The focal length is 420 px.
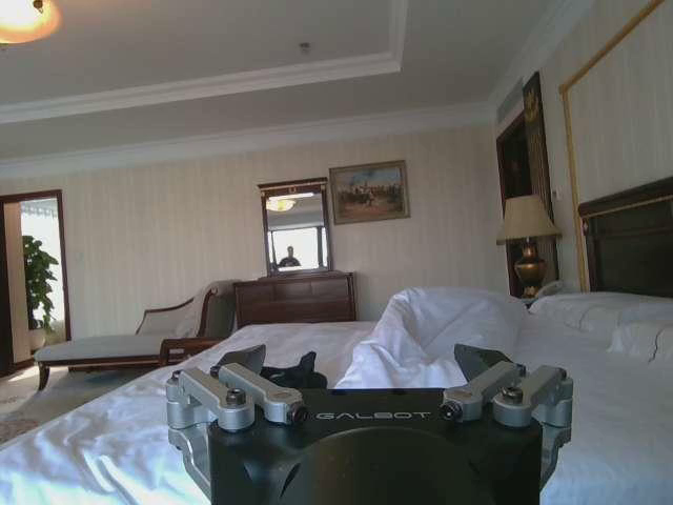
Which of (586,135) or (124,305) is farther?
(124,305)

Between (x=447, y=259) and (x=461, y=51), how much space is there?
6.293 ft

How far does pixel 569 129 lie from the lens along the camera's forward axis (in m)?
2.620

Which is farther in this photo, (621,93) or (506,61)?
(506,61)

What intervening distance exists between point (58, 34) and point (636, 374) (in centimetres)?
347.0

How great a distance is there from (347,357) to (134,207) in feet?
12.884

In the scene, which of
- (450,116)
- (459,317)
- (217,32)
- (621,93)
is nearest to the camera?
(459,317)

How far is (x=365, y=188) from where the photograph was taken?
167.78 inches

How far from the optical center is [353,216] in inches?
168.14

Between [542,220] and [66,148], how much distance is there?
15.319 ft

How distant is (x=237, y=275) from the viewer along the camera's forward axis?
4381mm

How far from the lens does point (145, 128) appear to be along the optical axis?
4055 millimetres

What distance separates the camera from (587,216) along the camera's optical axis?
93.12 inches

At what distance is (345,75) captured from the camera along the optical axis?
3.328m

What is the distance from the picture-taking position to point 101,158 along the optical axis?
454.1 cm

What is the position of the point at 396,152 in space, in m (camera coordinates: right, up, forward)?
(0.607, 1.089, 4.245)

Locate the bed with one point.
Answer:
[106,443]

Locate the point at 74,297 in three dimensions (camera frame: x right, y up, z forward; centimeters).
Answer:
(-290.9, -43.0, 454.3)

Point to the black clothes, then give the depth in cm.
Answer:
(292, 370), 108.9 cm
